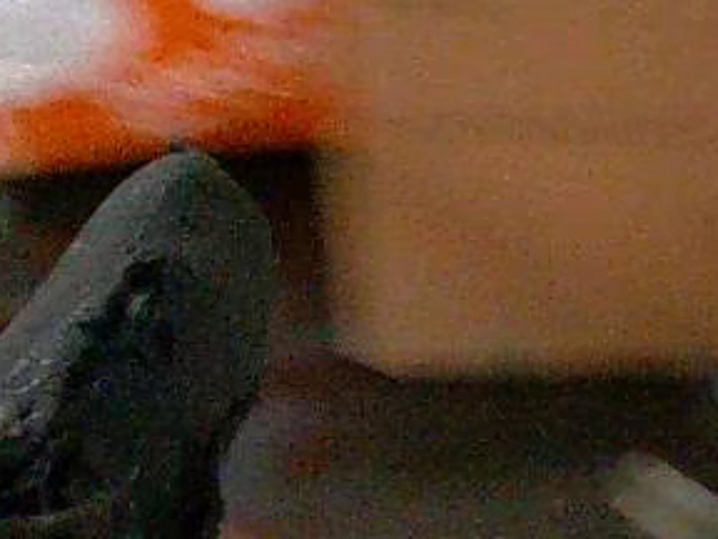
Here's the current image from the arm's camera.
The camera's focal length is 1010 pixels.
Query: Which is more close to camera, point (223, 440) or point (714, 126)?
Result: Point (223, 440), by the look of it.
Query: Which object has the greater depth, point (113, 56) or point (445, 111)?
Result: My answer is point (113, 56).
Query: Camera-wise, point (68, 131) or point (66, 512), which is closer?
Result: Point (66, 512), I think.
